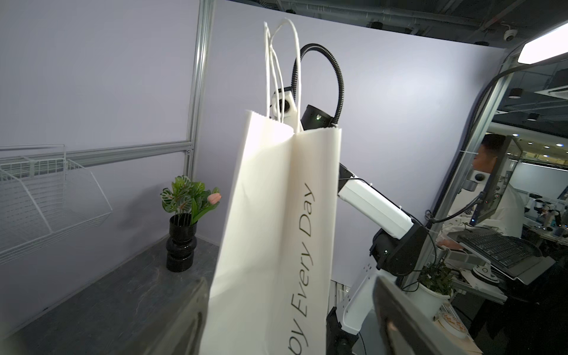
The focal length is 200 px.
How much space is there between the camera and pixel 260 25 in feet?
2.44

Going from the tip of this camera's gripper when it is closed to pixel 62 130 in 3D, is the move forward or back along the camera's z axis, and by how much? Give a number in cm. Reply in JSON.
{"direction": "forward", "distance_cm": 38.3}

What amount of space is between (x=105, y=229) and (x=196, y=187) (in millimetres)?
291

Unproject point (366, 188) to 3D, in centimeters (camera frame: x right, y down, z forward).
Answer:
(16.7, 2.6, 41.5)

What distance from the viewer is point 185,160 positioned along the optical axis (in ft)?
2.95

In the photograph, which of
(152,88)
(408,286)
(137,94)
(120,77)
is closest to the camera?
(120,77)

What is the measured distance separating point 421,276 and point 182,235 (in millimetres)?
900

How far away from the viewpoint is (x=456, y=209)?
26.81 inches

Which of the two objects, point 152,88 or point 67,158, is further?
point 152,88

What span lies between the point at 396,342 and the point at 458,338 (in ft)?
3.35

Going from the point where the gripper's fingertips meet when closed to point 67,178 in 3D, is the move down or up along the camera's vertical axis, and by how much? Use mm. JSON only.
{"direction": "up", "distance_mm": 42}

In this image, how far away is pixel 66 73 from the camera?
460mm

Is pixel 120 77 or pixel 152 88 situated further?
pixel 152 88

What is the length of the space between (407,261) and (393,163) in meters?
0.37

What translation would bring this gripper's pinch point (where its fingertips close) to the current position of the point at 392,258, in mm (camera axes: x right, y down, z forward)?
(232, 121, 342)

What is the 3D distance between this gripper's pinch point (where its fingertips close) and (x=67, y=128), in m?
0.68

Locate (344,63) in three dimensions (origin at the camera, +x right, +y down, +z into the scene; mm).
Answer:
(204, -368, 702)

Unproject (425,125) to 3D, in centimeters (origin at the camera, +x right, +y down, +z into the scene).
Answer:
(47.4, -15.8, 67.7)

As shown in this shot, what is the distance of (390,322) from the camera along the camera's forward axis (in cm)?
8.0

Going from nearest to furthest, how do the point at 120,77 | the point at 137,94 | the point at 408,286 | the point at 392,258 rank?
the point at 392,258 → the point at 120,77 → the point at 137,94 → the point at 408,286

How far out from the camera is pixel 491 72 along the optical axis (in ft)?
1.98

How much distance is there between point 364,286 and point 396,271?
8.8 cm

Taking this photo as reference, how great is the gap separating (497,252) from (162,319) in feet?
2.90

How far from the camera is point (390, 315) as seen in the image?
80mm

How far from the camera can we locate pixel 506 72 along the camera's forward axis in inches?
21.99

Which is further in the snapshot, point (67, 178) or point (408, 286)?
point (408, 286)

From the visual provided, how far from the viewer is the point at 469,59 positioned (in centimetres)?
61.2
